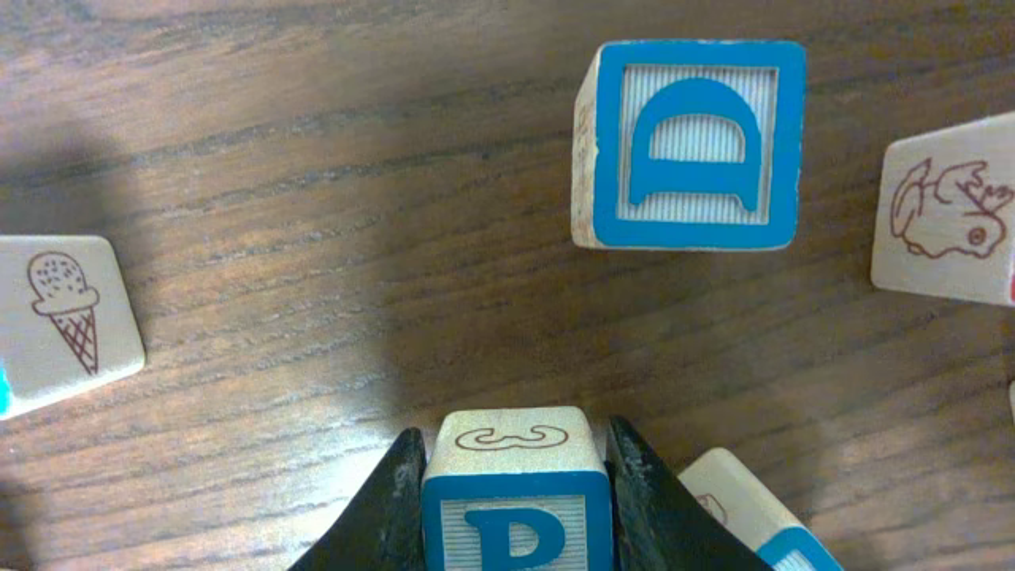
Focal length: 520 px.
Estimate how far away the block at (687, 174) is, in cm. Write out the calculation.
Actual size: about 3.0 cm
Edges: (686, 249), (690, 42)
Apparent size = sqrt((690 - 686)^2 + (249 - 42)^2) = 207 px
Depth = focal length * actual size / apparent size = 520 * 3.0 / 207 = 7.5 cm
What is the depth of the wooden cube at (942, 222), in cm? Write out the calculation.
Actual size: about 2.9 cm
Edges: (942, 130), (942, 295)
Apparent size = 295 - 130 = 165 px
Depth = focal length * actual size / apparent size = 520 * 2.9 / 165 = 9.1 cm
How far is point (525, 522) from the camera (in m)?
0.080
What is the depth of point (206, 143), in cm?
10.7
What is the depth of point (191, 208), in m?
0.108
